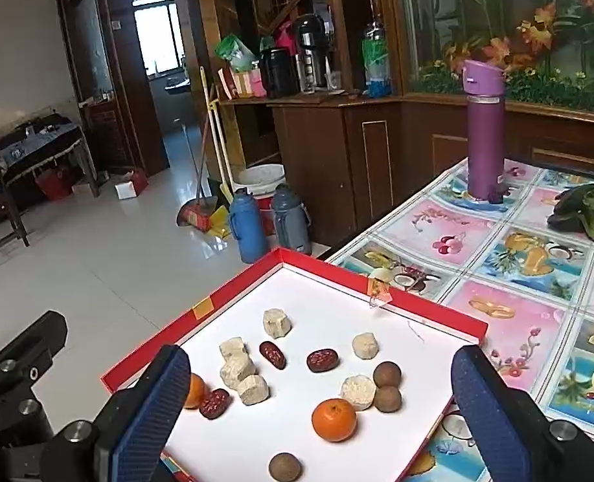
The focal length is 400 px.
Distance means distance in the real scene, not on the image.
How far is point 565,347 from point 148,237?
243.6 cm

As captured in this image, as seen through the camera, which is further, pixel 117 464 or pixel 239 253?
pixel 239 253

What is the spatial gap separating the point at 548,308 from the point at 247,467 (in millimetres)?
330

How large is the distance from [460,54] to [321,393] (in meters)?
1.41

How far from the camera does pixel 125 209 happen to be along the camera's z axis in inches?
115.95

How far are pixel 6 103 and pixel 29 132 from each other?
1193 millimetres

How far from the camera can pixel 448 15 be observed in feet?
4.12

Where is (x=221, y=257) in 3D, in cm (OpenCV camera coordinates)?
(-39.1, 8.7, 205.2)

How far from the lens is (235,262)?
1985 mm

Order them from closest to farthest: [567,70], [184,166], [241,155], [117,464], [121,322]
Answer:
1. [117,464]
2. [567,70]
3. [121,322]
4. [241,155]
5. [184,166]

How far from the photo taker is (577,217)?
0.44 metres

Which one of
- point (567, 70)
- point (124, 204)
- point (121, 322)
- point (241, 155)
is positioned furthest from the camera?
point (124, 204)

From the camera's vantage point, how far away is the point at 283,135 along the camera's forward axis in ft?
5.97

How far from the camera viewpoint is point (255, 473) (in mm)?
261

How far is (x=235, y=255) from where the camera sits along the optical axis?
2.04 meters

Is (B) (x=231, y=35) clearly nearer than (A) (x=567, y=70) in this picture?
No

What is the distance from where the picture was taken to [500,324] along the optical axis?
1.168 feet

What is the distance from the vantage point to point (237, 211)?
6.011ft

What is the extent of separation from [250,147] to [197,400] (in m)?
2.04

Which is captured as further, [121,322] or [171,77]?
[171,77]

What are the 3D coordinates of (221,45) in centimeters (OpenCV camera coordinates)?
(-39.4, -99.5, 184.1)

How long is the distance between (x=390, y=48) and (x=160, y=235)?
68.42 inches

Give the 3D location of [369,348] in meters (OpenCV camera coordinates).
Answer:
(0.064, 0.095, 0.341)
